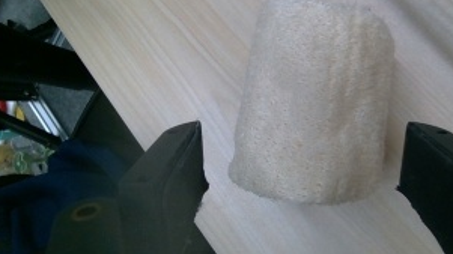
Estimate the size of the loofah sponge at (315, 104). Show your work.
Actual span ~ 7.4 cm
Opposite edges: (300, 202), (332, 5)
Span in pixels = sqrt((332 - 300)**2 + (202 - 5)**2) = 200 px
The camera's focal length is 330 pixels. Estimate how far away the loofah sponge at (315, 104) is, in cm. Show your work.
Depth = focal length * actual span / span in pixels = 330 * 7.4 / 200 = 12.2 cm
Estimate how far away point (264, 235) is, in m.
0.199
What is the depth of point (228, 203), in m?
0.209
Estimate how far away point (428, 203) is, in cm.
9.0
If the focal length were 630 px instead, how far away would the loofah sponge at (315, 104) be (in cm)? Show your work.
Depth = focal length * actual span / span in pixels = 630 * 7.4 / 200 = 23.3 cm
